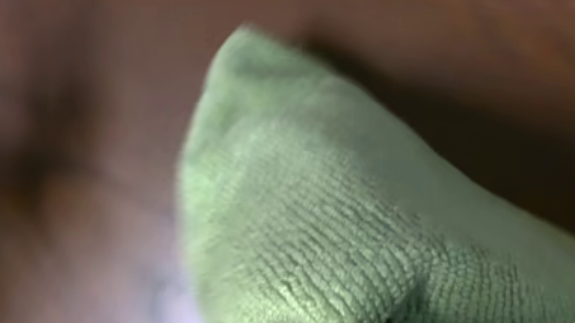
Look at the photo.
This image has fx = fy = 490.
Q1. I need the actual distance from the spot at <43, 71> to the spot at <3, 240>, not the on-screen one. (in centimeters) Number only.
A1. 10.9

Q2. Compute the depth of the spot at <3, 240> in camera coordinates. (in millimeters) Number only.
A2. 327

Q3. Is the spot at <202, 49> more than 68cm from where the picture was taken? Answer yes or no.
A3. No.

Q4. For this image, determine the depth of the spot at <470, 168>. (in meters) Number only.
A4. 0.237

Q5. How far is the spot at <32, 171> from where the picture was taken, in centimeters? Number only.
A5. 32.5

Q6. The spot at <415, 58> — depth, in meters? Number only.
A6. 0.251

